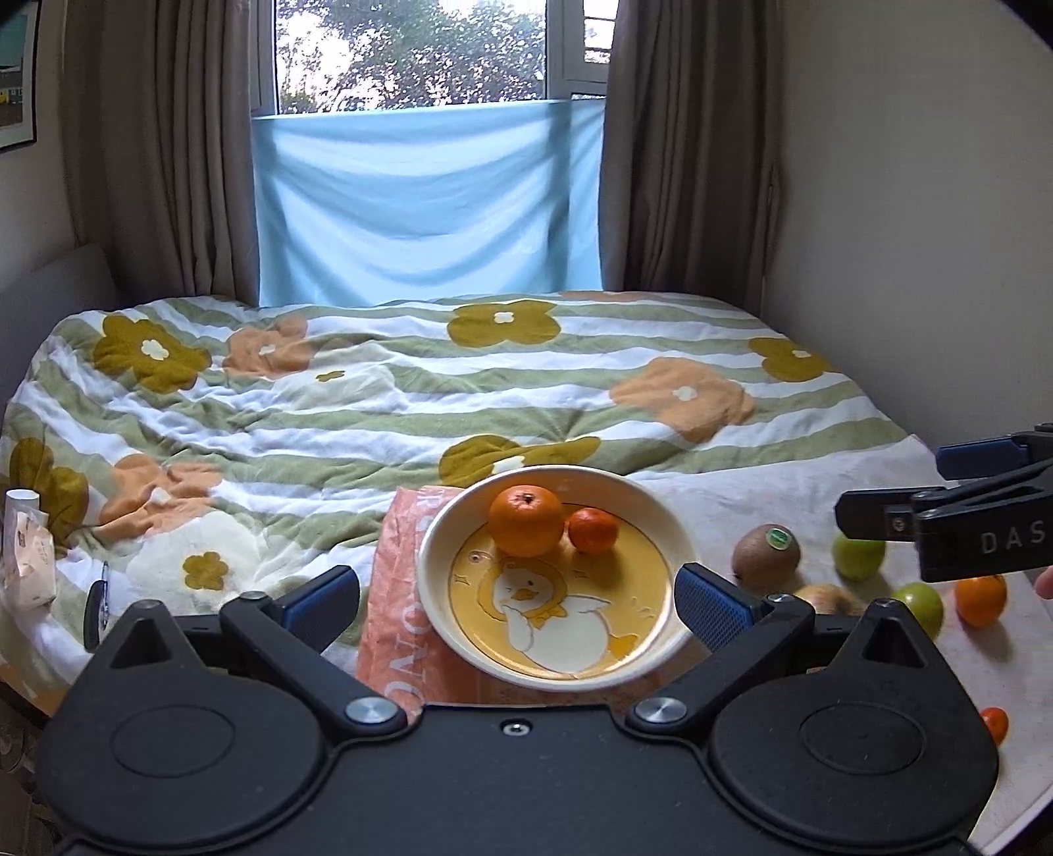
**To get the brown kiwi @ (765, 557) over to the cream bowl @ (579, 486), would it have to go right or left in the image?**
left

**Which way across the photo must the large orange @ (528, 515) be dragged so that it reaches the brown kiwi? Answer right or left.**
right

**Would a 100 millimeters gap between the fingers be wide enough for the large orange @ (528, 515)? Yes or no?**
yes

